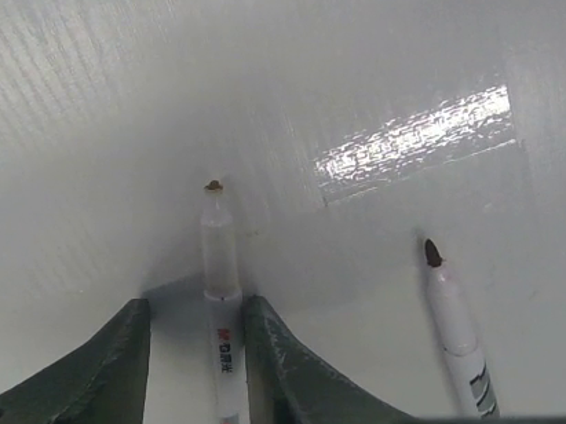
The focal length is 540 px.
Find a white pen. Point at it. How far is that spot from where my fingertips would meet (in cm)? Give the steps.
Where the fingertips would meet: pixel (197, 308), depth ≈ 14.8 cm
White pen: pixel (457, 331), depth ≈ 15.2 cm
Forward = object depth - fingertip depth = 15.2 - 14.8 = 0.4 cm
Right of the fingertips ≈ 7.4 cm
Down from the fingertips ≈ 0.7 cm
Total distance = √(forward² + right² + down²) = √(0.4² + 7.4² + 0.7²) = 7.4 cm
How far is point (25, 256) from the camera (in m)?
0.143
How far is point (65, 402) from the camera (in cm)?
7.8
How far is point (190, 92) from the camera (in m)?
0.123
